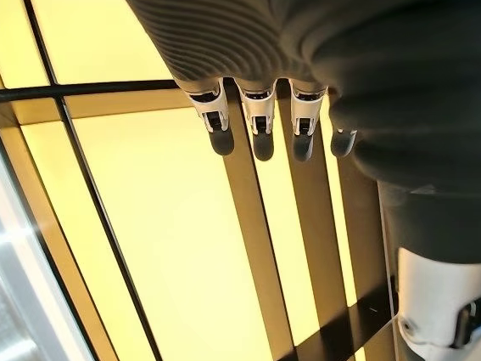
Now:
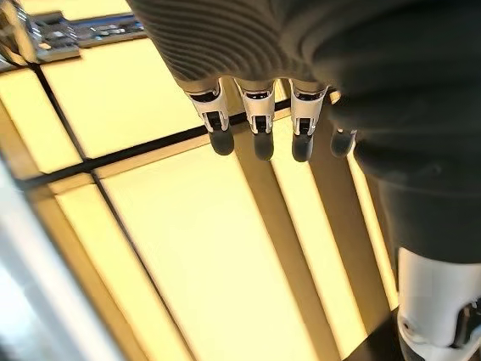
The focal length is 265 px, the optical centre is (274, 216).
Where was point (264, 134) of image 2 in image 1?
on the gripper
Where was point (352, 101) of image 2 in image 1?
on the gripper
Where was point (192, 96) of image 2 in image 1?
on the gripper
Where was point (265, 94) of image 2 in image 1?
on the gripper
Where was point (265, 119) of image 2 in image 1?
on the gripper
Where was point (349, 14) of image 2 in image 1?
on the gripper
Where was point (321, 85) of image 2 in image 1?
on the gripper
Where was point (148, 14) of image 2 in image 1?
on the gripper
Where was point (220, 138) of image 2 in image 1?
on the gripper
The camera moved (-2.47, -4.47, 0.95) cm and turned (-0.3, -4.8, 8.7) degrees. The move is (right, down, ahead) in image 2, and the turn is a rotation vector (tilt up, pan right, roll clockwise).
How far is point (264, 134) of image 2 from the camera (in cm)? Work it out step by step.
Same point in image 1: it moves with the camera, so can't triangulate
Depth by eye ≈ 17.9 cm
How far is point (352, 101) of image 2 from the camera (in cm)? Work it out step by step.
Same point in image 1: it moves with the camera, so can't triangulate
Depth by eye ≈ 6.1 cm
